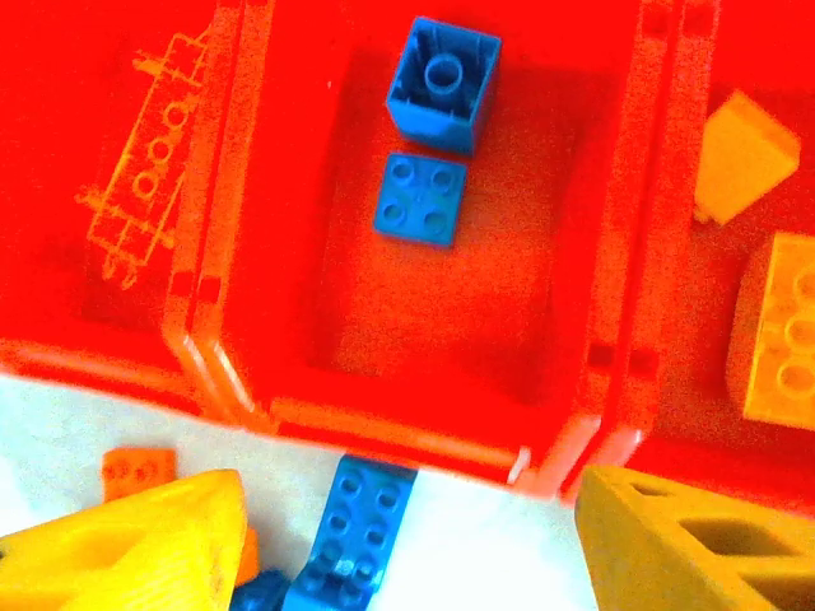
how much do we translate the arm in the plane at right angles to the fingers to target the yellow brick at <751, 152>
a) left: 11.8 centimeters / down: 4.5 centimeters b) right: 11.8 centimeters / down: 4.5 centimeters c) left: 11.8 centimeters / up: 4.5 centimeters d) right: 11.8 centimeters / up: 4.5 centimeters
d) right: 11.8 centimeters / up: 4.5 centimeters
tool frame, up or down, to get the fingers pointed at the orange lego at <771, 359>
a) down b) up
a) down
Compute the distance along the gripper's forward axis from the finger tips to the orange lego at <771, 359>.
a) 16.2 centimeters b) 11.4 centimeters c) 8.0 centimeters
c) 8.0 centimeters
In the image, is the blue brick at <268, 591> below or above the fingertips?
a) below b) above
a) below
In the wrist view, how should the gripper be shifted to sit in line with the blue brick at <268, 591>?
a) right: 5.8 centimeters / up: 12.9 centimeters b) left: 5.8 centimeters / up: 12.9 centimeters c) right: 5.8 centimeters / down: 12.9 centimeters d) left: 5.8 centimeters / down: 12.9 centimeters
d) left: 5.8 centimeters / down: 12.9 centimeters
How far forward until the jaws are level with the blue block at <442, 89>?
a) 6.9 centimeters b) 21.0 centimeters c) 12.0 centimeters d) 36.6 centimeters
c) 12.0 centimeters
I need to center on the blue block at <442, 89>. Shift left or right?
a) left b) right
b) right
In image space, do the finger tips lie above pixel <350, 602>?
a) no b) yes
b) yes
